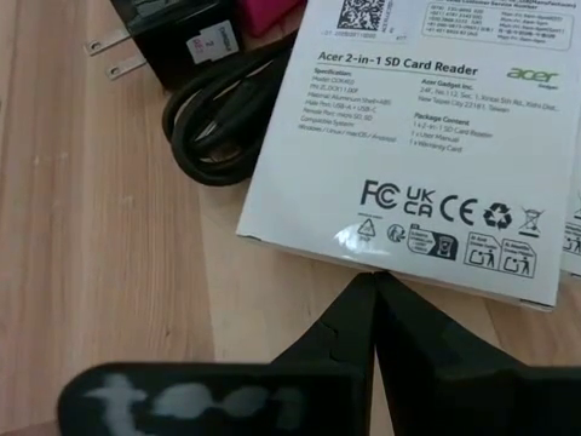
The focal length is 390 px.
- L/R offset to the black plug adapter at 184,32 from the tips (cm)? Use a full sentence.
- Measured sideways from the fingers, the position of the black plug adapter at 184,32 is 7 centimeters to the left.
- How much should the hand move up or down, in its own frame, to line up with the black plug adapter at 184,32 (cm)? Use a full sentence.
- For the arm to point straight at the black plug adapter at 184,32, its up/down shift in gripper coordinates is 7 centimeters up.
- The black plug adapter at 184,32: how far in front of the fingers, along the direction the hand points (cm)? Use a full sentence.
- Ignoring sideways offset, the black plug adapter at 184,32 is ahead of the fingertips along the gripper's axis by 6 centimeters.
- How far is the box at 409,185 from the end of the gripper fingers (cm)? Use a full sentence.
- The box at 409,185 lies roughly 3 centimeters from the fingertips.
